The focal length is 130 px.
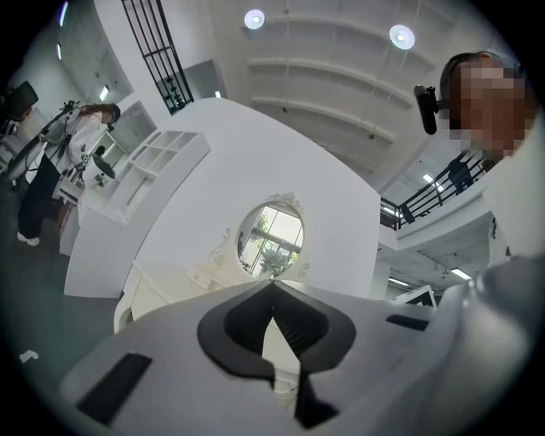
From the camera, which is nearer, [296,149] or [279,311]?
[279,311]

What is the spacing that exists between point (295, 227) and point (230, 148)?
1133mm

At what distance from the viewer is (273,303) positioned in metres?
0.099

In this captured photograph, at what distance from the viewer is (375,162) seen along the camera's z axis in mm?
4246

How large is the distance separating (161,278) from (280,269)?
88.7 centimetres

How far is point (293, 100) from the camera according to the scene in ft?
12.072

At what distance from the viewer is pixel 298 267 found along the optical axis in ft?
2.597

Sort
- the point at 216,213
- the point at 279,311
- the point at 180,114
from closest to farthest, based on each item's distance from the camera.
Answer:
the point at 279,311
the point at 216,213
the point at 180,114

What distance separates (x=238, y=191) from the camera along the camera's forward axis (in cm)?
106.9

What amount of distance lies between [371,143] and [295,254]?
5517 millimetres

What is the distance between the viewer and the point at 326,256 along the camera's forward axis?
840 mm

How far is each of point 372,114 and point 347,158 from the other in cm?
201.8

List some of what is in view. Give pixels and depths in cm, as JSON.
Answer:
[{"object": "table", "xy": [163, 285], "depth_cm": 71.6}]

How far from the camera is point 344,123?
3.652 metres

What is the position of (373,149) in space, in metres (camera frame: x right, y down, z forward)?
(3.892, -2.654, 3.869)

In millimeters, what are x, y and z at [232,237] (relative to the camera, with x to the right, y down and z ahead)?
(-275, 133, 867)

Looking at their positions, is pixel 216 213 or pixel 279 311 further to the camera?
pixel 216 213

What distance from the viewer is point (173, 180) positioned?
1.033m
